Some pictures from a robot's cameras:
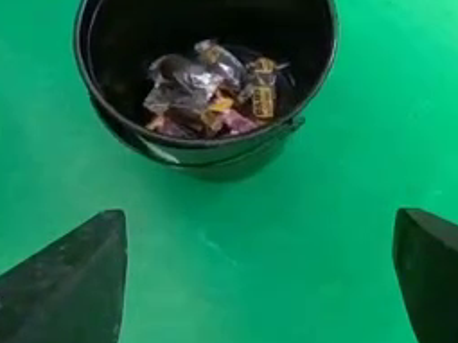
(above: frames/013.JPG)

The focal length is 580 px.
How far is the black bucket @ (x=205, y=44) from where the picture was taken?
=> Roughly 41.9 cm
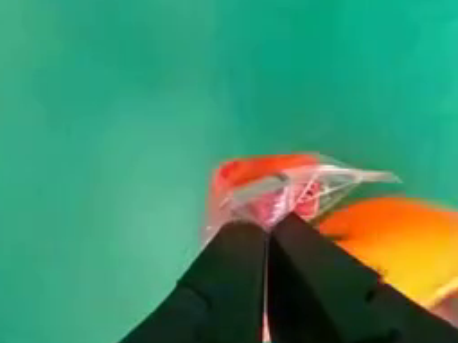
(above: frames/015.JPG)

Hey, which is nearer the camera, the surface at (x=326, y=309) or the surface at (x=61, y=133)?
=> The surface at (x=326, y=309)
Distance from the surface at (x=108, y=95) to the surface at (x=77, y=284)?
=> Roughly 9.3 cm
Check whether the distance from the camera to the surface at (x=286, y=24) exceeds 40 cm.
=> No
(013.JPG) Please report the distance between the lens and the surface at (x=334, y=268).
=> Roughly 38.7 cm
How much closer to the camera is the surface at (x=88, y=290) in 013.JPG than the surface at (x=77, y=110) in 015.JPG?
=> 18.0 cm
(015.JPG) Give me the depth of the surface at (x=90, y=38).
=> Roughly 25.5 cm
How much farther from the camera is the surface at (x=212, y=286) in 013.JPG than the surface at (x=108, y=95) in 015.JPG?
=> 12.5 cm
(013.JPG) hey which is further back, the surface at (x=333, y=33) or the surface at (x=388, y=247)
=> The surface at (x=388, y=247)
